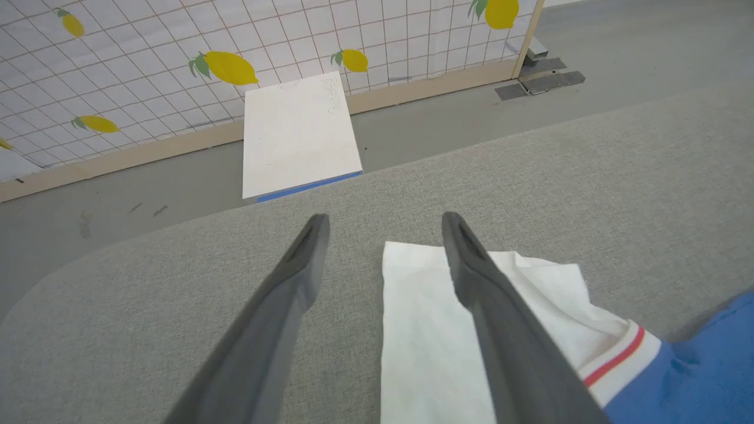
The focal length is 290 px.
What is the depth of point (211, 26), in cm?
51.2
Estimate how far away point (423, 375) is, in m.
0.161
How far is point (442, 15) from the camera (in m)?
0.588
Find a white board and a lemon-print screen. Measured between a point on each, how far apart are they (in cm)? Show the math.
White board: pixel (297, 132), depth ≈ 57.1 cm
Lemon-print screen: pixel (177, 59), depth ≈ 54.7 cm
Gap in the image plane ≈ 27.0 cm
Depth gap = 57.1 − 54.7 = 2.4 cm
Distance = √(gap in the image plane² + depth gap²) = √(27.0² + 2.4²) = 27.1 cm
